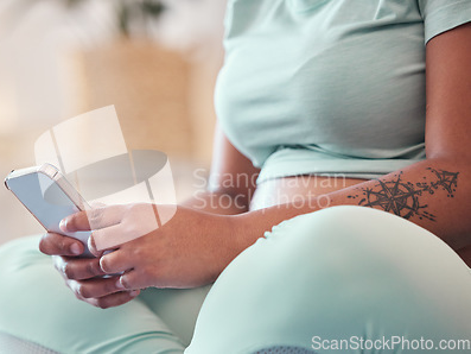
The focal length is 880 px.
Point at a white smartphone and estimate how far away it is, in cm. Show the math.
Position in the image: (48, 197)
Endpoints: (14, 170), (93, 255)
Span in the image = √((93 − 14)² + (255 − 170)²) = 116 px
True span ≈ 10.5 cm
Distance = focal length × true span / span in the image = 880 × 10.5 / 116 = 79.7 cm
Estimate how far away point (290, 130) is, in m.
0.983
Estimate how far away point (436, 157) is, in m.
0.833
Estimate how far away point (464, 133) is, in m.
0.825
